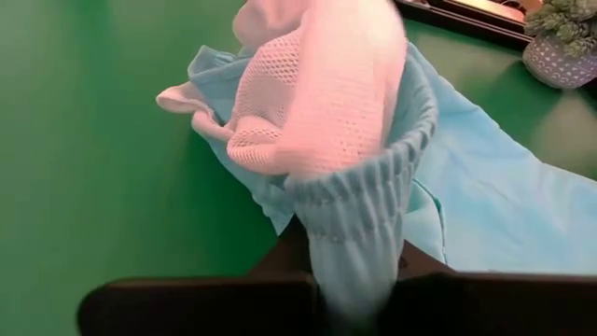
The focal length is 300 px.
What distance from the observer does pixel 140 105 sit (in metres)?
0.20

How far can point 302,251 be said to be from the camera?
0.223 feet

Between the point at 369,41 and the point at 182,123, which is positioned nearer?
the point at 369,41

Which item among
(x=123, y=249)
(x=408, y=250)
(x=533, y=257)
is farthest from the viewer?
(x=533, y=257)

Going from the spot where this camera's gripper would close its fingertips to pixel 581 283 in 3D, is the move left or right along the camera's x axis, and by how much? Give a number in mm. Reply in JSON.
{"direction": "right", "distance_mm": 22}

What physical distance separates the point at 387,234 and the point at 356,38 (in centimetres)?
4.7

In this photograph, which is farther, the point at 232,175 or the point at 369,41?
the point at 232,175

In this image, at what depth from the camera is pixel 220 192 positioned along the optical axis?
0.18 m

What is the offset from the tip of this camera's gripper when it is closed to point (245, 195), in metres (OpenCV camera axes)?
(-0.041, -0.002, 0.074)

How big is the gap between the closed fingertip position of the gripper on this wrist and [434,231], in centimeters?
9.7

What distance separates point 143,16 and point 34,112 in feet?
0.41

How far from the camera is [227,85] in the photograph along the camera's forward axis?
155 mm

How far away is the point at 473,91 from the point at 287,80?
1.111 feet

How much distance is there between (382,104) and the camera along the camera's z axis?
7.3cm

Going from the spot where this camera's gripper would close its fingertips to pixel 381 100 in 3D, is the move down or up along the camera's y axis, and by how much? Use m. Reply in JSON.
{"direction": "up", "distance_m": 0.035}

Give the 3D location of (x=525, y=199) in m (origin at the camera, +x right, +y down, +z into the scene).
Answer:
(0.183, 0.025, 0.239)

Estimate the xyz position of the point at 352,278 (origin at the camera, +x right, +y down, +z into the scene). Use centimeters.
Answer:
(1.1, 2.3, 6.2)

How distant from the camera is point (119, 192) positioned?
0.16m

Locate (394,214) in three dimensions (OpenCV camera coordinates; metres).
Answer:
(0.021, 0.010, 0.067)

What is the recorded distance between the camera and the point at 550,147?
1.079 feet

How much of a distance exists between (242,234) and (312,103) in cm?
11.8

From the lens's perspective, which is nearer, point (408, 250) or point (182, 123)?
point (408, 250)

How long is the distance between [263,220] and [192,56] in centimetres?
15.0

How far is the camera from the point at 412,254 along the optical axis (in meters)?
0.07

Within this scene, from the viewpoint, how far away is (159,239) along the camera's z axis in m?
0.15

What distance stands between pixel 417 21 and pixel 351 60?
16.42 inches

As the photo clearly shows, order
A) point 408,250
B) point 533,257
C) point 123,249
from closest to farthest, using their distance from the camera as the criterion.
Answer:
1. point 408,250
2. point 123,249
3. point 533,257
